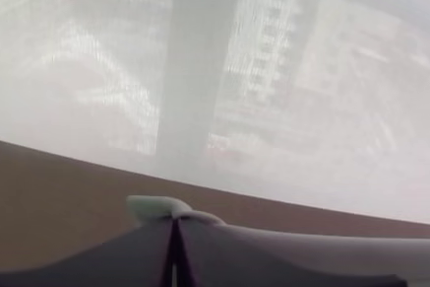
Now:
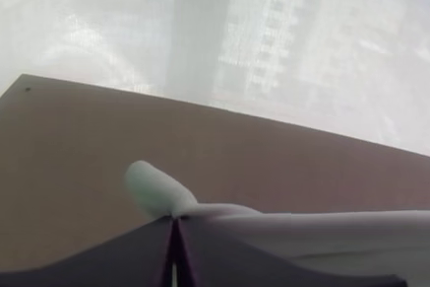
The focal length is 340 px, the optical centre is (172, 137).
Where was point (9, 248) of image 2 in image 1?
out of view
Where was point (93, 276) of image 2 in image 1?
on the gripper
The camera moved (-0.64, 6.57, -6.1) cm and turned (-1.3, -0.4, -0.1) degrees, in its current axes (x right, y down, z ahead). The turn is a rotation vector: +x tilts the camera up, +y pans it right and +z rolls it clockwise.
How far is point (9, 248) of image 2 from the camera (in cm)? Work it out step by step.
Match in image 1: out of view, so can't triangulate
Depth by eye ~ 20.2 cm
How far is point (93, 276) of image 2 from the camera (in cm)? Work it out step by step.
Match in image 1: it moves with the camera, so can't triangulate
Depth by eye ~ 5.2 cm
